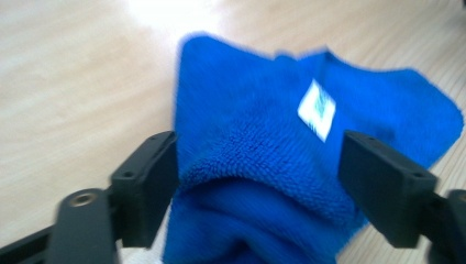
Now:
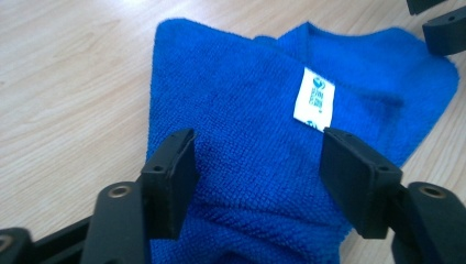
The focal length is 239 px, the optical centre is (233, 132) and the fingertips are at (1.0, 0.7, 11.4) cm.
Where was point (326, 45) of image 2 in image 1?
[342, 74]
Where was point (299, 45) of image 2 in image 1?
[314, 66]
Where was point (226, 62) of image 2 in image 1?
[243, 74]
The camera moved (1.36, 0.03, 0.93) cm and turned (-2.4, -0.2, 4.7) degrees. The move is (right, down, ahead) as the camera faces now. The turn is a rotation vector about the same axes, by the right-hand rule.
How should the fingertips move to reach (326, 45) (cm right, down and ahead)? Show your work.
Match in image 1: (342, 74)
Lens distortion: small
Corrected for the turn = (342, 74) rotated by (2.4, 0.2, -4.7) degrees = (339, 54)
Shift in x = 339 - 326 = 13 px
Pixels from centre = 339 - 233 = 106 px
Depth = (focal length * move right - pixels from centre * move ahead) / shift = (239 * 1.36 - 106 * 0.93) / 13 = (325.04 - 98.58) / 13 = 226.46 / 13 = 17.4 cm
Right of the camera = (x - centre x) * depth / focal length = (326 - 233) * 17.4 / 239 = 6.8 cm
Down from the camera = (y - centre y) * depth / focal length = (45 - 132) * 17.4 / 239 = -6.3 cm
From the fingertips = (right, down, depth) - fingertips = (6.8, -6.3, 17.4) - (1.0, 0.7, 11.4) = (5.8, -7.0, 6.0) cm
Would closing now pinch that exact spot? no
